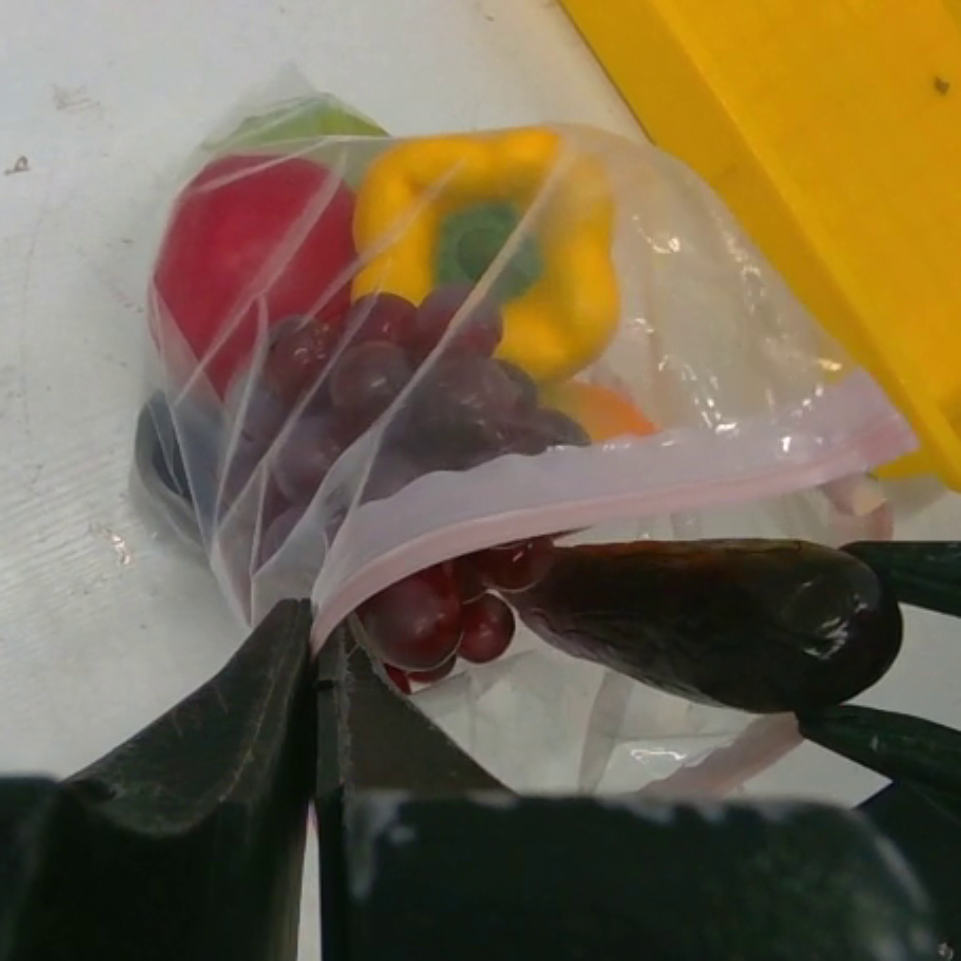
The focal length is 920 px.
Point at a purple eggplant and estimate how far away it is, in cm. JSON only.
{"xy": [748, 624], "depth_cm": 20.9}
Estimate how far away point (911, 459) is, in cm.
42.7
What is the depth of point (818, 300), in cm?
41.8
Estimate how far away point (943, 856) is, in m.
0.44
